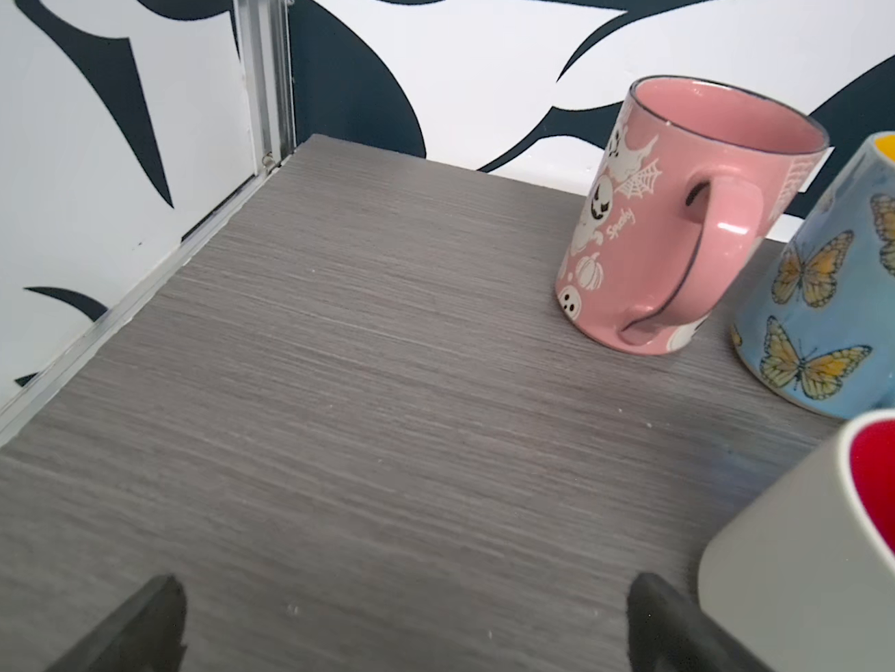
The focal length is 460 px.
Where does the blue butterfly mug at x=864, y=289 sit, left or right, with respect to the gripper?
right
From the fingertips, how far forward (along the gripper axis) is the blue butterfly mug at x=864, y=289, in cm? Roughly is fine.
~13 centimeters
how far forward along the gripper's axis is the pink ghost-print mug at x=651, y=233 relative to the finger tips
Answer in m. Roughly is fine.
~0.15 meters
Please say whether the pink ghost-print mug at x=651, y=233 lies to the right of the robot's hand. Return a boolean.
true
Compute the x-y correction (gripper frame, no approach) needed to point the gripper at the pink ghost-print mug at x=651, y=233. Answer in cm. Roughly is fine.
right 12 centimeters, up 3 centimeters
